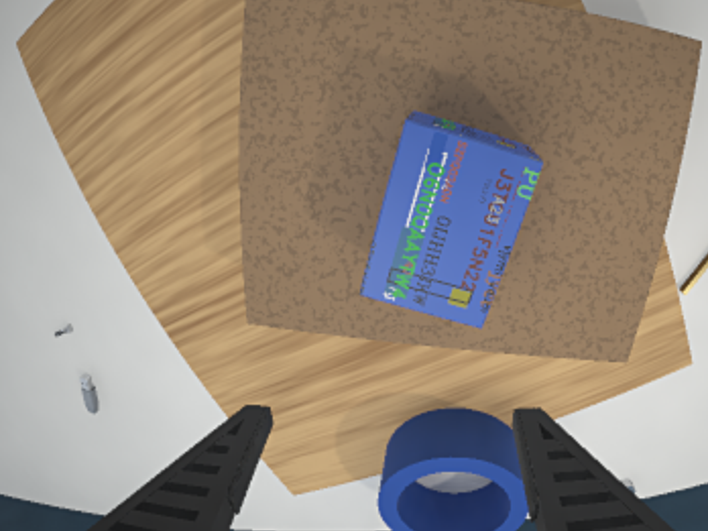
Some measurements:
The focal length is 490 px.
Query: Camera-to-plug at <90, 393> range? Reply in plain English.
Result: The plug at <90, 393> sits about 373 millimetres away.
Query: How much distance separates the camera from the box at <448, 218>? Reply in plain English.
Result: Approximately 174 millimetres.
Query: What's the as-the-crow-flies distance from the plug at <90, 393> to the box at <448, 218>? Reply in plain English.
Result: roughly 352 millimetres
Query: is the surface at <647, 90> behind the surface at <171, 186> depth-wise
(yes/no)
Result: no
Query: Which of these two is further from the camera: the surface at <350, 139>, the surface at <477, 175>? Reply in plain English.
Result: I think the surface at <350, 139>.
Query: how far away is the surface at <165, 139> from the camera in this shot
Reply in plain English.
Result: It's roughly 281 millimetres from the lens.
